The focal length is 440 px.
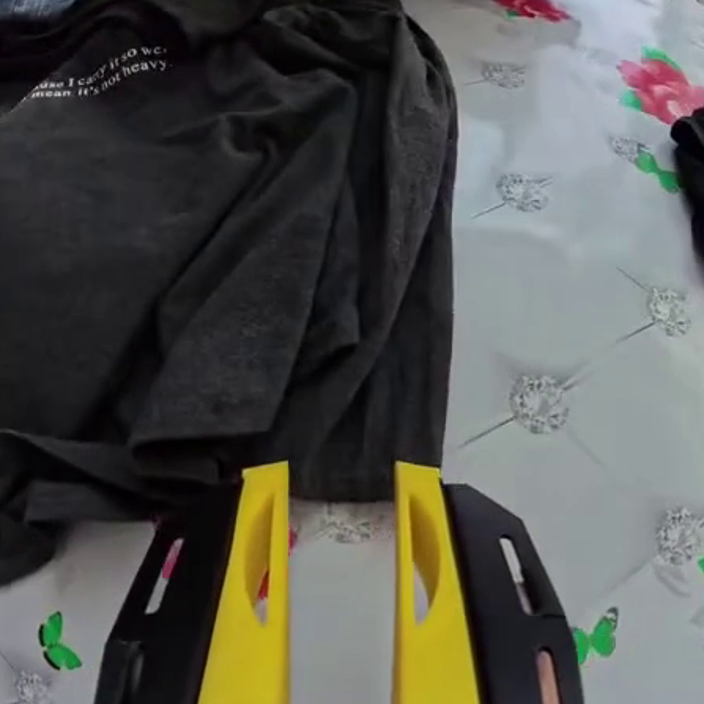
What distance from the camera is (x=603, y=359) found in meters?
0.236

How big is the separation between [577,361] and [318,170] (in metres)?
0.184

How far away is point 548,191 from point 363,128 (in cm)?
12.6

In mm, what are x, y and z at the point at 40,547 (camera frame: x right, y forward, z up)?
(-186, 201, -104)

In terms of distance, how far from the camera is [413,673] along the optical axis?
0.056m

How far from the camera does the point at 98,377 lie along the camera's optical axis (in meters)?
0.229

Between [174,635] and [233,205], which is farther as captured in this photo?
[233,205]

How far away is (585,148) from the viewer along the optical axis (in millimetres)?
297

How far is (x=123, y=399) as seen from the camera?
236mm

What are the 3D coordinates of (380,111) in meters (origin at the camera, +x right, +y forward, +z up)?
(0.021, 0.284, 0.163)

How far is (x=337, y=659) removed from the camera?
18.0 cm

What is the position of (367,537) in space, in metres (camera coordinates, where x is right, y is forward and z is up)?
(0.009, 0.204, -0.090)

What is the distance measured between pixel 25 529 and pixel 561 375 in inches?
12.73

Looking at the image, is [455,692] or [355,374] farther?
[355,374]

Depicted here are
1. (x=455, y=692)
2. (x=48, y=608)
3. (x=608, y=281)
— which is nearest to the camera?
(x=455, y=692)

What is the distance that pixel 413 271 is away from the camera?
24.3 centimetres

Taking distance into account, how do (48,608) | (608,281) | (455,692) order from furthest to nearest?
1. (608,281)
2. (48,608)
3. (455,692)

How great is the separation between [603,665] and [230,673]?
0.223m

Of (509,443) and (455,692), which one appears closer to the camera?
(455,692)

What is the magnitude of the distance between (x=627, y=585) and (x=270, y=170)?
0.321m

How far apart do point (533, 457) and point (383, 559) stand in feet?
0.311

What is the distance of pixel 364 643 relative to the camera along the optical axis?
0.600ft

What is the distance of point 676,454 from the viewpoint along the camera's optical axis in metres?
0.214
